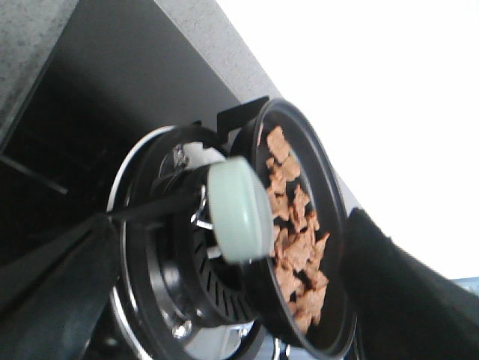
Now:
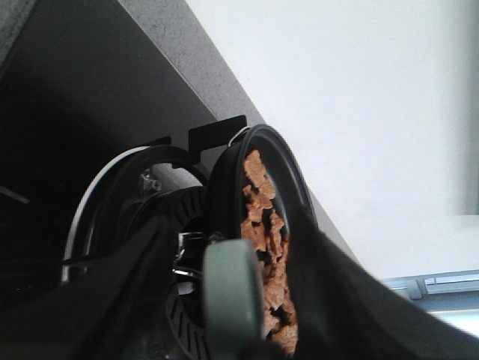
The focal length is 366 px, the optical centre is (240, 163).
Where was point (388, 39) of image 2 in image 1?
[416, 22]
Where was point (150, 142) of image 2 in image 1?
[180, 123]
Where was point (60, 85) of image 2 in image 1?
[102, 69]
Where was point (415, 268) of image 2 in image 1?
[464, 269]
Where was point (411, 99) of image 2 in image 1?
[445, 84]
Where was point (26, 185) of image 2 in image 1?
[73, 151]
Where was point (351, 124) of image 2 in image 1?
[383, 113]
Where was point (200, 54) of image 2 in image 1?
[230, 47]
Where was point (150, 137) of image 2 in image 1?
[181, 120]
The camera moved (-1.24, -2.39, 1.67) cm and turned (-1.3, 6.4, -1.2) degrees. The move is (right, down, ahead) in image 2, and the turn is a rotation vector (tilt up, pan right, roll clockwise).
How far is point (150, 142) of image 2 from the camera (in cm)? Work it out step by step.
Match in image 1: (180, 123)
Lens distortion: small
Without the rotation = (180, 123) rotated by (1.3, -6.4, 1.2) degrees = (138, 112)
Parallax in y = 112 − 142 = -30 px
Pixels from centre = 112 − 163 = -51 px
Depth = (focal length × move down − pixels from centre × move ahead) / parallax = (366 × (-2.39) − (-51) × 1.67) / (-30) = (-874.74 − (-85.17)) / (-30) = -789.57 / (-30) = 26.3 cm
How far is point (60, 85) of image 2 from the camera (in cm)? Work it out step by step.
Match in image 1: (102, 69)
Lens distortion: small
Without the rotation = (102, 69) rotated by (1.3, -6.4, 1.2) degrees = (54, 52)
Parallax in y = 52 − 85 = -33 px
Pixels from centre = 52 − 163 = -111 px
Depth = (focal length × move down − pixels from centre × move ahead) / parallax = (366 × (-2.39) − (-111) × 1.67) / (-33) = (-874.74 − (-185.37)) / (-33) = -689.37 / (-33) = 20.9 cm
